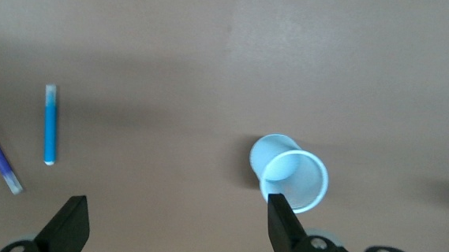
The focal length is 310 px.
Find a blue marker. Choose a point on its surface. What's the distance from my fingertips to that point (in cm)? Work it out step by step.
Where the fingertips would meet: pixel (178, 199), depth ≈ 16.4 cm
Blue marker: pixel (50, 140), depth ≈ 49.3 cm
Ahead = object depth - fingertip depth = 49.3 - 16.4 = 32.9 cm
Right of the fingertips ≈ -23.0 cm
Down from the fingertips ≈ 2.5 cm
Distance = √(ahead² + right² + down²) = √(32.9² + (-23.0)² + 2.5²) = 40.2 cm
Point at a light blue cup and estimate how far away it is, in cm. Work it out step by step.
Location: (288, 170)
Edges: (251, 150), (321, 199)
Size in pixels = √((321 - 251)² + (199 - 150)²) = 85 px
Real size ≈ 12.4 cm
Distance = focal length × real size / size in pixels = 310 × 12.4 / 85 = 45.2 cm
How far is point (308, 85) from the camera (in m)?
0.487
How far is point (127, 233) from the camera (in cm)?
52.6
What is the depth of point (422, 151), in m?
0.499
